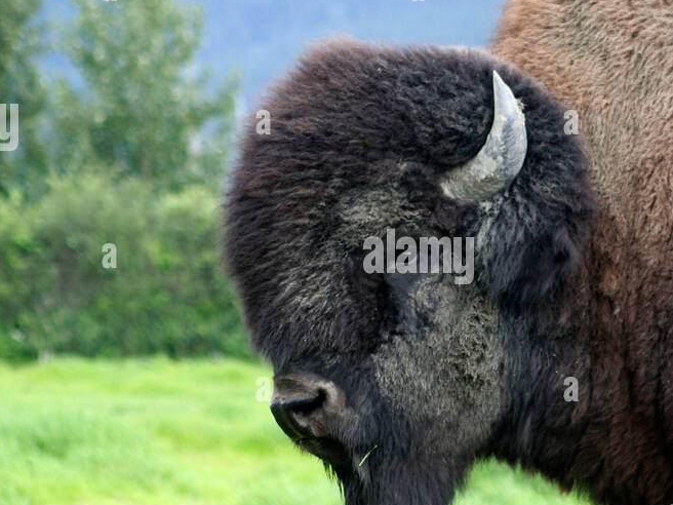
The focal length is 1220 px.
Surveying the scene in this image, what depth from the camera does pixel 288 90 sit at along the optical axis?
11.5 feet

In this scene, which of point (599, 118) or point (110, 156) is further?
point (110, 156)

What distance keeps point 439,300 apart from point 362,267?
25 cm

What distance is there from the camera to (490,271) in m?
3.36

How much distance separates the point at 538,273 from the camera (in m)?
3.35

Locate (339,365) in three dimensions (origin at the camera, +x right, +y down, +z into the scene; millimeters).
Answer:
(7, 308, 3317)

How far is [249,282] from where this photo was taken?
3.40 meters

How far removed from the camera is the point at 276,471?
9.68 meters

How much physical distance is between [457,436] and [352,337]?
478mm

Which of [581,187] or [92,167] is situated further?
[92,167]

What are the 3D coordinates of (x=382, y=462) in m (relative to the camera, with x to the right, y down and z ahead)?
(0.13, 0.60, 3.46)

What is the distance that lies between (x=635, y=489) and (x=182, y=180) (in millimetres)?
33475

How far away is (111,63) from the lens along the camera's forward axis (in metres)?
37.6

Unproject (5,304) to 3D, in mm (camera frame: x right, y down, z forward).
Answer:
(-4773, 758, 18002)

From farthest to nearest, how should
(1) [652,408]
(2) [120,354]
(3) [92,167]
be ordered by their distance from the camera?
1. (3) [92,167]
2. (2) [120,354]
3. (1) [652,408]

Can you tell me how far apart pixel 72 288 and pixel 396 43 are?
1535 centimetres

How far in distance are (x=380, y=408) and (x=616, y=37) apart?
1.29m

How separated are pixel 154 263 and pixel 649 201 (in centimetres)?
1563

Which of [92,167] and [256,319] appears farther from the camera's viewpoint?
[92,167]

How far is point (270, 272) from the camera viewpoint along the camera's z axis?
132 inches

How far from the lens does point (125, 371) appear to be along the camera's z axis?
15452 mm

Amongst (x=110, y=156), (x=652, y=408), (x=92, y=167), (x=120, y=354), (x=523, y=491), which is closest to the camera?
(x=652, y=408)

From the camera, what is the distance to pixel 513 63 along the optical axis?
367 cm
